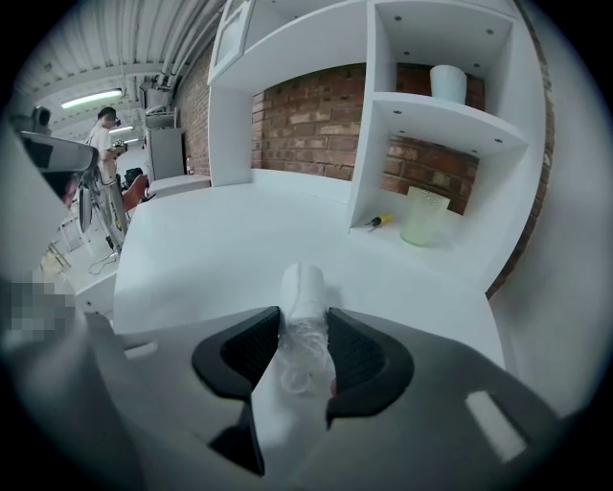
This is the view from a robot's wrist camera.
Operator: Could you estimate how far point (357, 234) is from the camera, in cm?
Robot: 26.5 cm, roughly.
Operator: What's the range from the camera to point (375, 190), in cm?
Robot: It's about 38.0 cm away.
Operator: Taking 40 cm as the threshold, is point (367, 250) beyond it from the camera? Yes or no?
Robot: no
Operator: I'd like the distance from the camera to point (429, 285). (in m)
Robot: Roughly 0.160 m.
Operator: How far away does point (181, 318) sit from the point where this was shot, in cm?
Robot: Roughly 9.8 cm.
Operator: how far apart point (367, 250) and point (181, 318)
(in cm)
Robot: That's roughly 25.8 cm.
